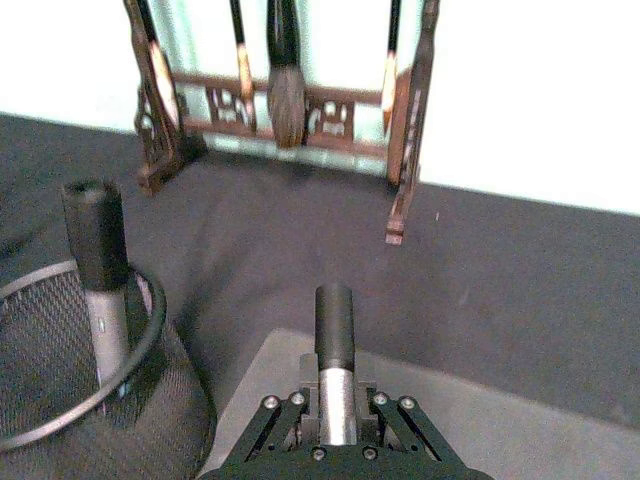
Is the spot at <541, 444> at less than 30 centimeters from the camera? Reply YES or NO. YES
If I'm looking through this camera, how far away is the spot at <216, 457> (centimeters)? Around 20.5 centimeters.
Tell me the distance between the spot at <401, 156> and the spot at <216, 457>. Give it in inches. Roughly 9.6 inches.
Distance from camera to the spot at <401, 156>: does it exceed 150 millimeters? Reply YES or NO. YES
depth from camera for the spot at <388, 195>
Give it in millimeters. Roughly 383 millimeters from the viewpoint.
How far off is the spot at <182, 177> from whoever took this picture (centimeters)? Around 42.7 centimeters.
